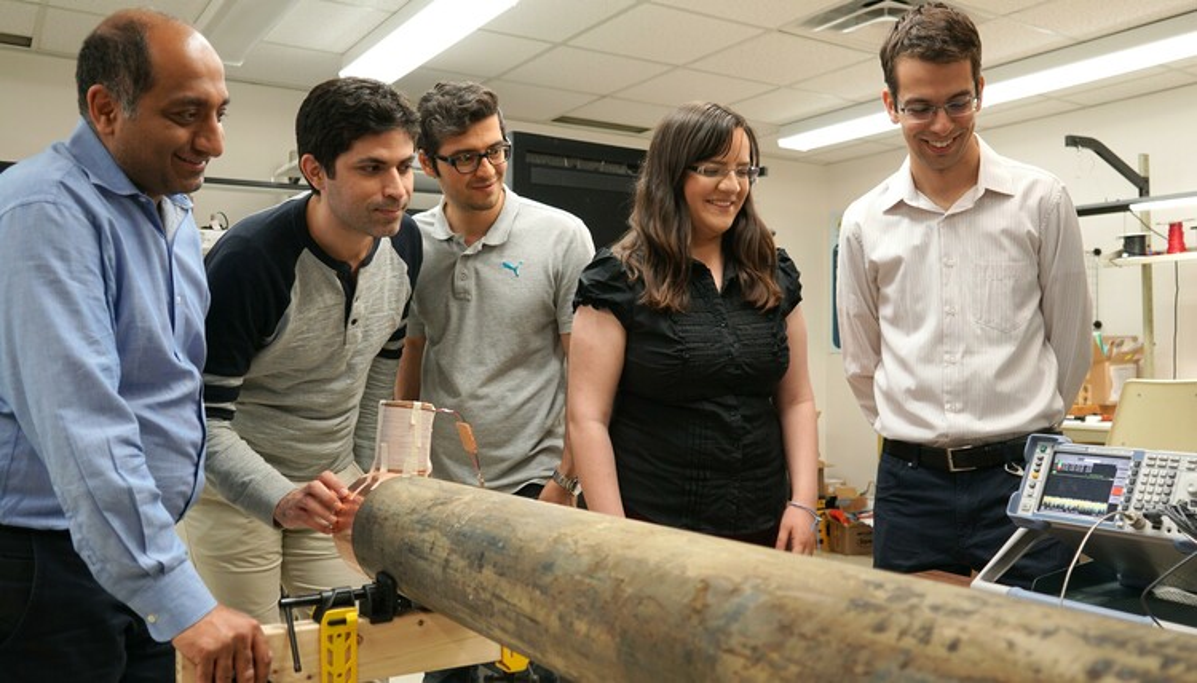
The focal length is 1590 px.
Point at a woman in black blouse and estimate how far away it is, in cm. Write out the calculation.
Location: (695, 350)
Edges: (682, 107), (704, 532)
Size in pixels = sqrt((704 - 682)**2 + (532 - 107)**2) = 426 px
Physical size ~ 75.7 cm
Distance from the camera = focal length * physical size / size in pixels = 1590 * 75.7 / 426 = 282.5 cm
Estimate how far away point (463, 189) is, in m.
2.934
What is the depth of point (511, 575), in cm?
208.1
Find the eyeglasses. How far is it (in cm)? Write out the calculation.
Location: (947, 107)
Edges: (899, 110), (975, 106)
Size in pixels = sqrt((975 - 899)**2 + (110 - 106)**2) = 76 px
Physical size ~ 13.4 cm
Distance from the camera = focal length * physical size / size in pixels = 1590 * 13.4 / 76 = 280.3 cm
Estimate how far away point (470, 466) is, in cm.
294.8
